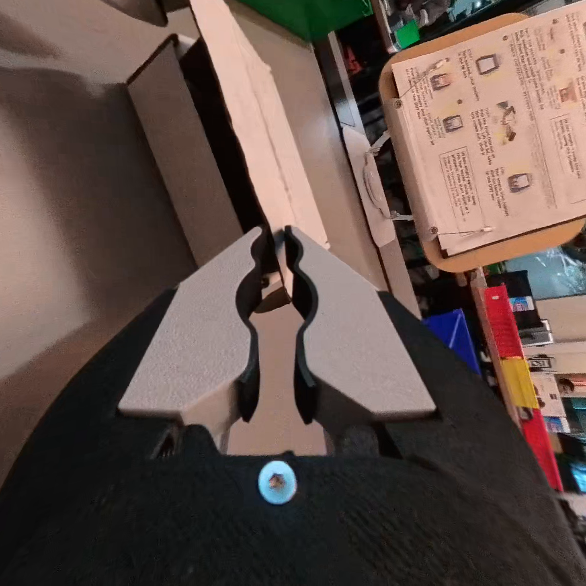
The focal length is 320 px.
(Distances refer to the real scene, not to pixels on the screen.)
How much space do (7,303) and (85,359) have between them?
42 mm

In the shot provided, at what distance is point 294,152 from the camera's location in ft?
0.91

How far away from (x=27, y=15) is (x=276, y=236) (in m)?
0.18

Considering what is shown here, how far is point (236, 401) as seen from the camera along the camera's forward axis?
2.92 inches

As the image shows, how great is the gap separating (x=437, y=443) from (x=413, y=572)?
22 millimetres

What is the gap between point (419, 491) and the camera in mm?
54

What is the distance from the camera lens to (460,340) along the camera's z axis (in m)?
0.57

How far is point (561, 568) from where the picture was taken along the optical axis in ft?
0.17

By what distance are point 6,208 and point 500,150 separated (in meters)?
0.57

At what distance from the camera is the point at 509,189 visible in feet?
1.58

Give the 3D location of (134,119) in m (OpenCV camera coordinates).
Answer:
(-0.105, -0.115, 0.195)

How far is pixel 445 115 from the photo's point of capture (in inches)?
18.06

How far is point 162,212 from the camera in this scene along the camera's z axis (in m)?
0.20

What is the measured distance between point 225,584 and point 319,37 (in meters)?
0.63

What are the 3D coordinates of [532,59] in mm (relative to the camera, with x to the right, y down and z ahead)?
(339, -336, 444)

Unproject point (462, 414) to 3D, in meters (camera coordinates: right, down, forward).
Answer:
(0.032, 0.023, 0.068)

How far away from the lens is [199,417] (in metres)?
0.07

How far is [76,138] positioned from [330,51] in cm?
59.7
